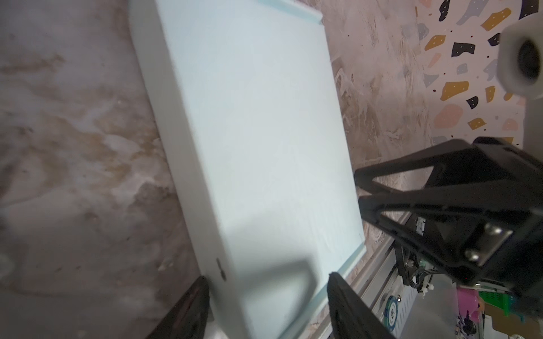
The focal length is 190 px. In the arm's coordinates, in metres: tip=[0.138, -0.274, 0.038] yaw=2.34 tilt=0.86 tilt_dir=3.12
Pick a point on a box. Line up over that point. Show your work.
Box: pixel (249, 132)
Going straight down, the gripper lands at: (266, 288)
Error right in the picture: about -0.017 m
Error up in the picture: about 0.068 m
Picture right, in the arm's axes = (cos(yaw), sin(yaw)) = (cos(2.34), sin(2.34)) = (-0.696, 0.718)
Picture up, in the arm's axes = (-sin(yaw), cos(yaw)) = (-0.718, -0.696)
Move = error right * picture right + error up * picture up = -0.017 * (-0.696, 0.718) + 0.068 * (-0.718, -0.696) = (-0.037, -0.060) m
Target = tip + move = (0.138, -0.274) + (-0.037, -0.060) = (0.101, -0.334) m
Distance to move = sqrt((-0.037)^2 + (-0.060)^2) = 0.070 m
Lined up before moving (within 0.02 m)? 0.070 >= 0.02, so no
